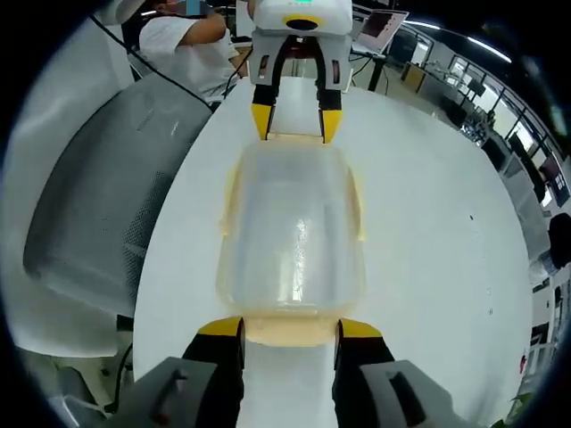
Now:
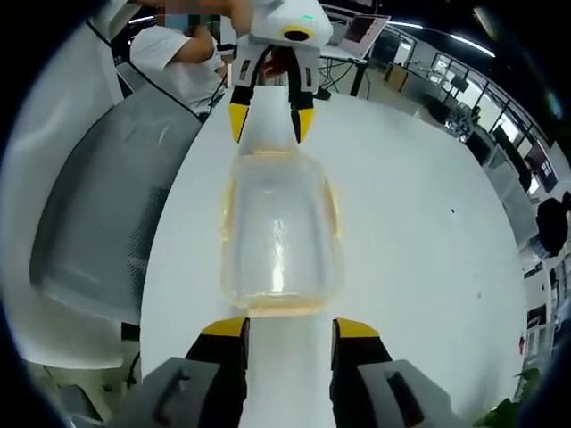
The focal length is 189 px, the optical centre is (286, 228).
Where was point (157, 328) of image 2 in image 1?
[151, 326]
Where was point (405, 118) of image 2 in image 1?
[425, 118]
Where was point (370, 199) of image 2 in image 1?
[389, 200]
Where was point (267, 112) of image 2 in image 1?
[284, 103]
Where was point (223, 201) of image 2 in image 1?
[230, 193]
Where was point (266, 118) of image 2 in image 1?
[281, 107]
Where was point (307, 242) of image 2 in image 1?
[319, 243]
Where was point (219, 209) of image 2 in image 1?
[225, 202]
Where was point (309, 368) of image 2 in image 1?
[310, 380]
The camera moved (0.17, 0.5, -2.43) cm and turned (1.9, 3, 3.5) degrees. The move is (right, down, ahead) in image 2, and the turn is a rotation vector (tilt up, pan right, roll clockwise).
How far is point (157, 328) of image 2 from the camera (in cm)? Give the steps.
In image 1: (151, 326)
Lens distortion: too large to triangulate
Depth ~ 17.1 cm
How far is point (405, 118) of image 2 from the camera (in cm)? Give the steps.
In image 1: (425, 118)
Lens distortion: too large to triangulate
Depth ~ 51.8 cm
